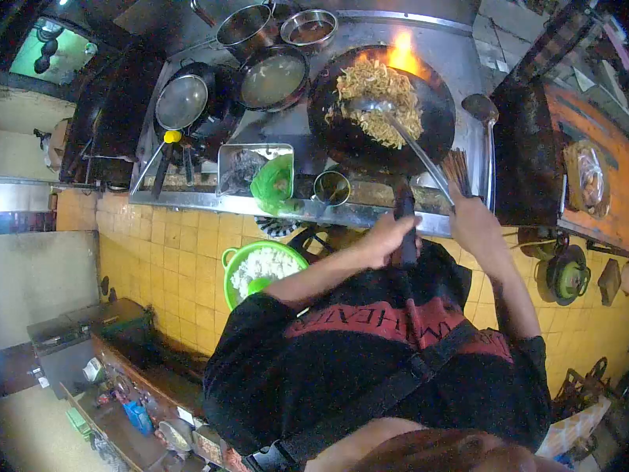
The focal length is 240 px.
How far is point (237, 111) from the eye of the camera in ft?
2.490

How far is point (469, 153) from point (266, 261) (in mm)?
783

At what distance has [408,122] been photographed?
565mm

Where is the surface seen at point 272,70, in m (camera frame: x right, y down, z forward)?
(-0.147, -0.588, 0.709)

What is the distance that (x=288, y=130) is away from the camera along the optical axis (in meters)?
0.744

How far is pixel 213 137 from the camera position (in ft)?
2.552

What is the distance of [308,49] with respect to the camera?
0.680 metres

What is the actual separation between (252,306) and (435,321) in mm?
282

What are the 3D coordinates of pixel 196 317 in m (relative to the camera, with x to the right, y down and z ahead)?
(-0.913, 0.631, 1.647)

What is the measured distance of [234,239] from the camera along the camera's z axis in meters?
1.572

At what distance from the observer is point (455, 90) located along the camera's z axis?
618 millimetres

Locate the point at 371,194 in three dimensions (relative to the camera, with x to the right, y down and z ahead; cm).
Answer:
(17.7, -13.0, 73.7)

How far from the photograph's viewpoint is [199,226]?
162.7 centimetres

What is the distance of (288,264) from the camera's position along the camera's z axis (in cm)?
82.7
